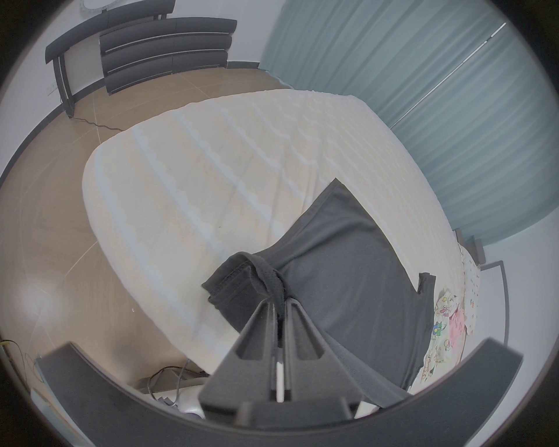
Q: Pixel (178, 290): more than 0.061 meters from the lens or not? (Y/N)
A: Y.
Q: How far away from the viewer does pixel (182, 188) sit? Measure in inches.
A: Looks like 6.9 inches.
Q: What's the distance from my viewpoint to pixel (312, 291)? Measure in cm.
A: Around 19.0 centimeters.
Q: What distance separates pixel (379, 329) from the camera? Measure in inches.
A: Maybe 8.5 inches.
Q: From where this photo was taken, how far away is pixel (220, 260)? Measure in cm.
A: It's 16.7 centimeters away.
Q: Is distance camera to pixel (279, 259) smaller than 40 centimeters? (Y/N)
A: Y.
